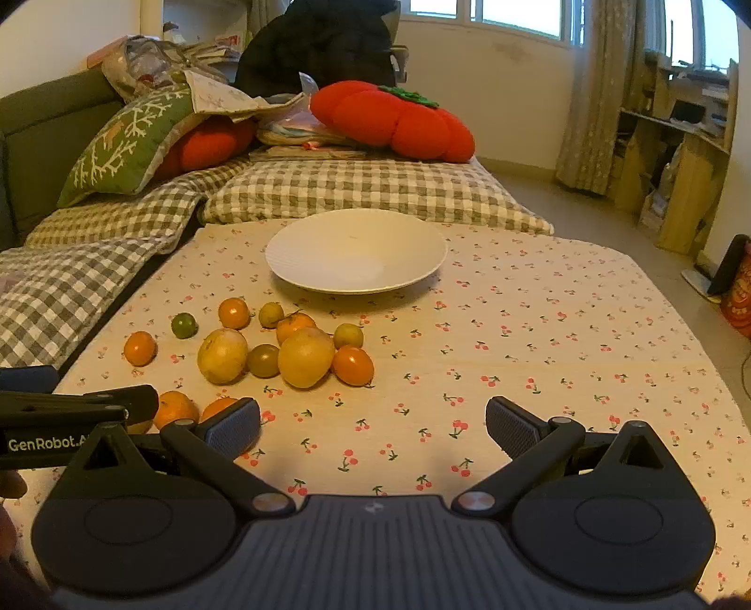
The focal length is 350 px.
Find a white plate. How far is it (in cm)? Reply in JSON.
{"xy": [358, 250], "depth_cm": 45.5}
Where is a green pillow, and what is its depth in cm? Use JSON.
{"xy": [121, 159], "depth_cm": 47.3}
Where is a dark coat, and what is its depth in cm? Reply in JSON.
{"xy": [334, 41], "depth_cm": 100.5}
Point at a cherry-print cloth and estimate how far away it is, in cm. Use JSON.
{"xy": [554, 324], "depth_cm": 36.0}
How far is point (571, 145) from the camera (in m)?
1.868
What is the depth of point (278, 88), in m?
1.043
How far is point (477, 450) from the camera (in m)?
0.240
